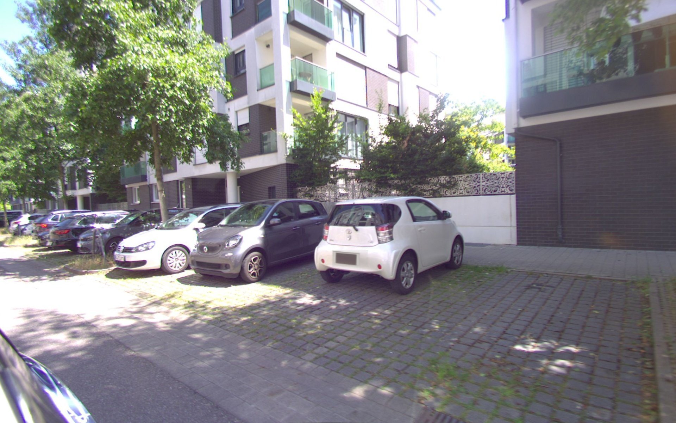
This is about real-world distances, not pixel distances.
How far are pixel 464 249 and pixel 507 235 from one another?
3307 millimetres

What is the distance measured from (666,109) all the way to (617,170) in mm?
1421

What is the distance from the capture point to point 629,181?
7762 millimetres

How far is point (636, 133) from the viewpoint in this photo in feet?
25.1

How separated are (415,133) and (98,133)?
9082 mm

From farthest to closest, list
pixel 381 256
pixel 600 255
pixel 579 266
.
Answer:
pixel 600 255 > pixel 579 266 > pixel 381 256

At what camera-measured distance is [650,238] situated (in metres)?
7.56

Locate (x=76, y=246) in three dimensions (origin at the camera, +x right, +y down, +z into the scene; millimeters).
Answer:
(-8126, 1111, 11159)

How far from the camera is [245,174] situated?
19.2 meters

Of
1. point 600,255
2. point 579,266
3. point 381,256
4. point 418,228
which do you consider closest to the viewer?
point 381,256

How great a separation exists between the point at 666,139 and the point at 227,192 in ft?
53.9

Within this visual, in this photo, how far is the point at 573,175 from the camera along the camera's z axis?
8406mm

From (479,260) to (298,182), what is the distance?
8.91 meters

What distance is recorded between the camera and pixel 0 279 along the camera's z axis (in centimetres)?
829

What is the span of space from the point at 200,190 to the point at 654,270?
65.9 feet

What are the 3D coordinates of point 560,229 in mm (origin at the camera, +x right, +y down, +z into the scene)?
(5540, 452, 8547)

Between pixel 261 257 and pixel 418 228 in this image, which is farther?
pixel 261 257

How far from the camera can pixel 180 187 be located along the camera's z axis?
71.4 feet

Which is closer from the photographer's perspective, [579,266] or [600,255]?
[579,266]

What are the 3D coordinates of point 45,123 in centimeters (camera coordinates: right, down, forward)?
(-1362, -402, 1668)

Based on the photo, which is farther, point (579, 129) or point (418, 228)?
point (579, 129)

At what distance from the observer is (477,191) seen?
401 inches

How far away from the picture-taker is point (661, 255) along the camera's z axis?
6943mm
